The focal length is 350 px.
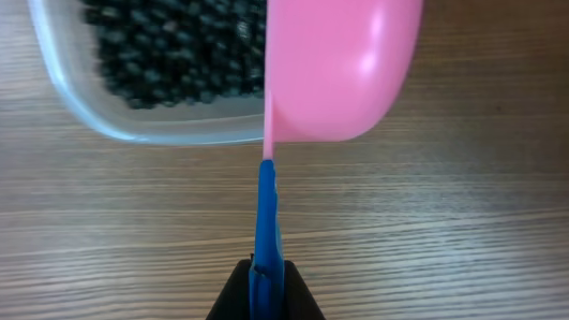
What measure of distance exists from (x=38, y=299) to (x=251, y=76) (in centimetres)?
25.9

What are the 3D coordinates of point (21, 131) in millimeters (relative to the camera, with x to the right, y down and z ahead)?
(-182, -20, 229)

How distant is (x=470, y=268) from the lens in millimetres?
297

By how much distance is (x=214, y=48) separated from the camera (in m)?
0.172

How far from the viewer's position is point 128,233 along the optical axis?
0.261m

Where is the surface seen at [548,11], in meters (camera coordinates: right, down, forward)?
(0.174, -0.098, 0.233)

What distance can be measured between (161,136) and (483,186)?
0.240 metres

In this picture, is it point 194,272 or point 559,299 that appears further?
point 559,299

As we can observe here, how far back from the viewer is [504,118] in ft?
0.840

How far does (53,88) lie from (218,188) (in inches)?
5.12

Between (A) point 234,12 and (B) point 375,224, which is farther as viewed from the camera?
(B) point 375,224

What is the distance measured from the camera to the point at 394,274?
29.3 centimetres

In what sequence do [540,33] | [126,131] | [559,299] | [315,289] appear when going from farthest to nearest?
[559,299] → [315,289] → [540,33] → [126,131]

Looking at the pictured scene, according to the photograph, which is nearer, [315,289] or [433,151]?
[433,151]

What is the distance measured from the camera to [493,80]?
24.6 centimetres

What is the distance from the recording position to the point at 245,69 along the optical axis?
17.6 centimetres

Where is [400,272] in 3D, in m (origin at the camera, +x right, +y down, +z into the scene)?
(0.095, 0.092, 0.293)

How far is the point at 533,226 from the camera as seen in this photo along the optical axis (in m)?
0.288

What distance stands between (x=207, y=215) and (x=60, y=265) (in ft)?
0.410

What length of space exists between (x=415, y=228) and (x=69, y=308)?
289 millimetres

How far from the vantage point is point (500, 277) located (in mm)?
302

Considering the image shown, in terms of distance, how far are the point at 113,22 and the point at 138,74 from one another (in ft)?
0.091

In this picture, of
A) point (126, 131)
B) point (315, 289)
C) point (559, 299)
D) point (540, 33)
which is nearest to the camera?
point (126, 131)
